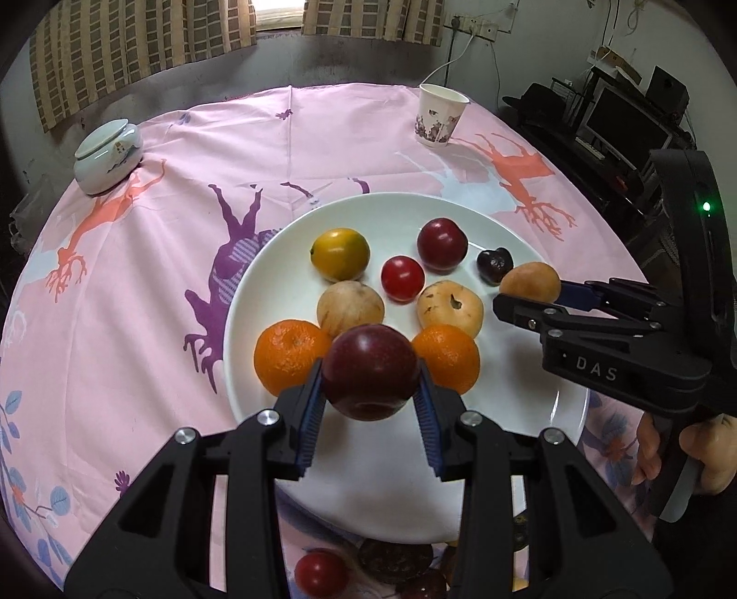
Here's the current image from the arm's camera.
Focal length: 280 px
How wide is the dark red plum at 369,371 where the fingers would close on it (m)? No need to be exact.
0.04 m
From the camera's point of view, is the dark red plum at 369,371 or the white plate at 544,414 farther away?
The white plate
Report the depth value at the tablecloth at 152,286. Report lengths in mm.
194 mm
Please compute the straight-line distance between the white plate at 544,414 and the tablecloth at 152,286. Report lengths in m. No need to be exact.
0.33 m
